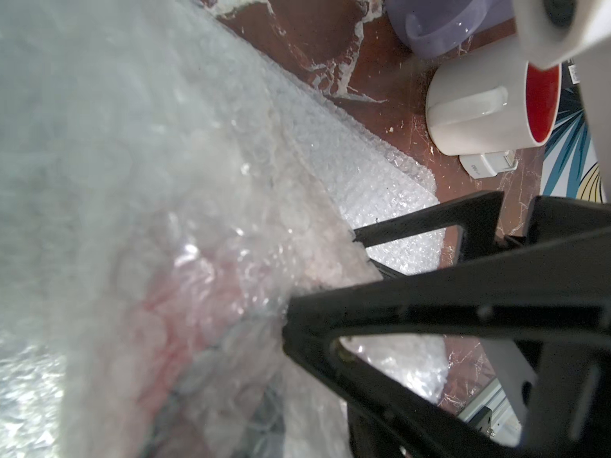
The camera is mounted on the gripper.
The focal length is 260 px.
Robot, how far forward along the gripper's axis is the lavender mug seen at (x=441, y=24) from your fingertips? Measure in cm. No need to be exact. Something like 14 centimeters.
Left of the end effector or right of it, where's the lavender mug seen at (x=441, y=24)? right
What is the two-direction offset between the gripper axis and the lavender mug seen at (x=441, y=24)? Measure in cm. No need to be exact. You'd move 8 centimeters right and 12 centimeters up.
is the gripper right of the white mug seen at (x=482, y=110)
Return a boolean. False
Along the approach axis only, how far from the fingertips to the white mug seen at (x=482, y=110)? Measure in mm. 146 millimeters from the fingertips.
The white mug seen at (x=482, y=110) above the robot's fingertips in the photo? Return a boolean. True.
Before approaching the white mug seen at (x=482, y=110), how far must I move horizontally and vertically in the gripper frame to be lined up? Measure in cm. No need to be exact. It's 12 centimeters right and 8 centimeters up in the gripper's frame.
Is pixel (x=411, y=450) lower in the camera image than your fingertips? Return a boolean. True.
